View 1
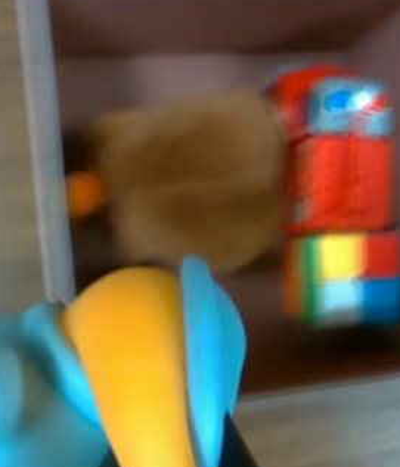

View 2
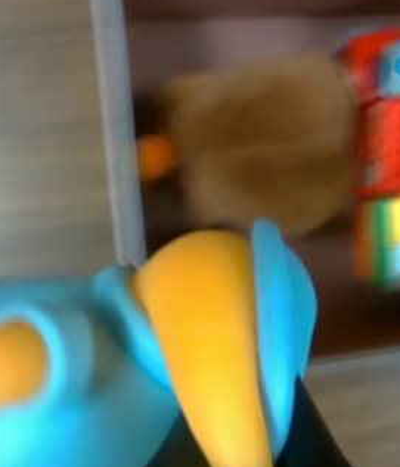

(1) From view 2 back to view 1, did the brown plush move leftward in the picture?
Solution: Yes.
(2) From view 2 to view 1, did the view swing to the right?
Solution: Yes.
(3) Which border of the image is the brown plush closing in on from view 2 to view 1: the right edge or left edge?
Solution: Left edge.
